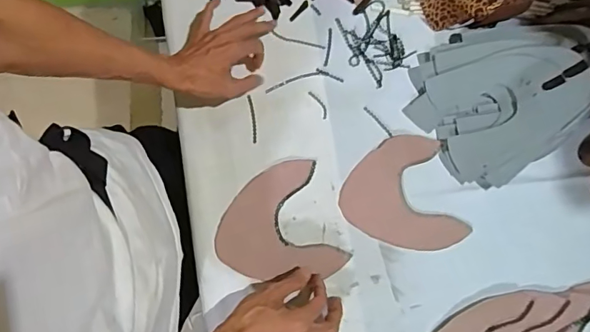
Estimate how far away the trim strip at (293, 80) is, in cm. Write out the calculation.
Opposite edges: (265, 91), (327, 72)
Physical size ≈ 9.6 cm
Size in pixels = sqrt((327 - 265)^2 + (91 - 72)^2) = 65 px
Focal length ≈ 450 px
Distance = focal length * physical size / size in pixels = 450 * 9.6 / 65 = 66.5 cm
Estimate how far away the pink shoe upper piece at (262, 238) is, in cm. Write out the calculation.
Opposite edges: (215, 253), (349, 253)
Physical size ≈ 18.7 cm
Size in pixels = 349 - 215 = 134 px
Distance = focal length * physical size / size in pixels = 450 * 18.7 / 134 = 62.8 cm
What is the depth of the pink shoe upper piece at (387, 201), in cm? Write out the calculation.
Opposite edges: (350, 224), (469, 225)
Physical size ≈ 16.8 cm
Size in pixels = sqrt((469 - 350)^2 + (225 - 224)^2) = 119 px
Distance = focal length * physical size / size in pixels = 450 * 16.8 / 119 = 63.5 cm
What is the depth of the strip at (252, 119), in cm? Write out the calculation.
Opposite edges: (249, 95), (255, 143)
Physical size ≈ 7.0 cm
Size in pixels = sqrt((255 - 249)^2 + (143 - 95)^2) = 48 px
Distance = focal length * physical size / size in pixels = 450 * 7.0 / 48 = 65.6 cm
